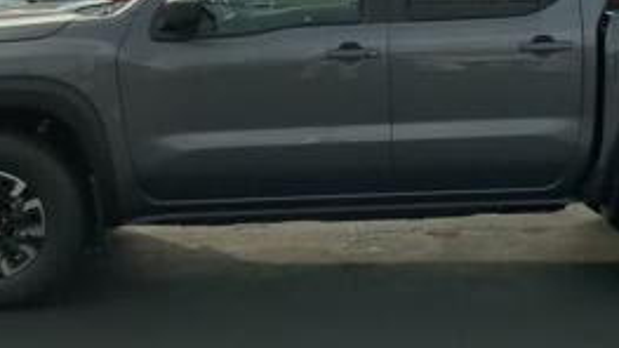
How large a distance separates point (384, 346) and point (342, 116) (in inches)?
44.8

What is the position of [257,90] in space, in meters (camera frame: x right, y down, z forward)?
(-0.24, -0.39, 6.17)

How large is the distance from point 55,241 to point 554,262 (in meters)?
2.66

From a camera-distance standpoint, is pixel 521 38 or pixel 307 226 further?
pixel 307 226

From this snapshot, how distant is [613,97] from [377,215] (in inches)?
50.0

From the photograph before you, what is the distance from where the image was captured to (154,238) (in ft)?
26.1

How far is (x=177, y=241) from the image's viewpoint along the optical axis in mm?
7873

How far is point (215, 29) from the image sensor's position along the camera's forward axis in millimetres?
6215

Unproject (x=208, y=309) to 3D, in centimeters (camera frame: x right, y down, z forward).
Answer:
(-48, 64, 640)

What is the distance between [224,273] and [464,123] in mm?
1650

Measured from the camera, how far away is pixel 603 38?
620 cm

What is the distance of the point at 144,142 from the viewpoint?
20.5ft

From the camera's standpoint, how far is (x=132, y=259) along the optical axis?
24.5ft

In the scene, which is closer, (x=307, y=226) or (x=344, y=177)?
(x=344, y=177)

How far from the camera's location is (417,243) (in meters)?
7.65

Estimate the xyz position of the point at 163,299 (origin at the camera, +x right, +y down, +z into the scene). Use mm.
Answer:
(-708, 611, 6597)

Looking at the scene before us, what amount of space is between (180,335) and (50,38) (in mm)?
1518

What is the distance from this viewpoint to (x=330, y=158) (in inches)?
245

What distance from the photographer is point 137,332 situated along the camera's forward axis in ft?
19.9

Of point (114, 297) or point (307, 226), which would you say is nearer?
point (114, 297)

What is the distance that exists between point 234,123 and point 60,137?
0.91m
